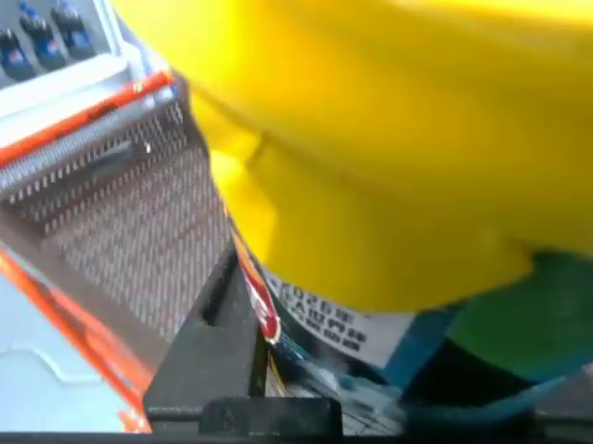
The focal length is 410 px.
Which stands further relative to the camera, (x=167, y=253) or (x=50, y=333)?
(x=50, y=333)

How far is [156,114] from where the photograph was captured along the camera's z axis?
62.6cm

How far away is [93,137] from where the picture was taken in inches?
23.03

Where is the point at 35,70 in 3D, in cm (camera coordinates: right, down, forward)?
(-95.7, -55.6, 152.5)

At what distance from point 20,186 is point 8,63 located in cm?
123.6

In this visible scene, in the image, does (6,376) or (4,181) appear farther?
(6,376)

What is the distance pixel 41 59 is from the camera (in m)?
1.515

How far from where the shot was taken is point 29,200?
1.778ft

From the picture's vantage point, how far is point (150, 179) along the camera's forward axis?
611 millimetres

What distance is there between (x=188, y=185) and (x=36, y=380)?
104.5 cm

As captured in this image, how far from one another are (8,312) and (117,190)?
112.6cm

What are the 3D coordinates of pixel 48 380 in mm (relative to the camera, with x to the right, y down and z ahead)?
(-752, 484, 1248)

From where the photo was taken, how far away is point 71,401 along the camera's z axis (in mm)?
1186

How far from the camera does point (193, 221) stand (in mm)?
566

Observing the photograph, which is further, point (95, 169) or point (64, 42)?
point (64, 42)

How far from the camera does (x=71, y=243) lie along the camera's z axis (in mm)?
546

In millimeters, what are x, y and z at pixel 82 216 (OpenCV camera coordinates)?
(-298, -8, 575)

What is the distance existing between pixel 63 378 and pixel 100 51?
117.3 centimetres

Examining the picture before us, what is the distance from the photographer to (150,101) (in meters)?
0.632

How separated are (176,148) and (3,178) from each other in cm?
22.8

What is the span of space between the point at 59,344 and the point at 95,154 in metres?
0.989
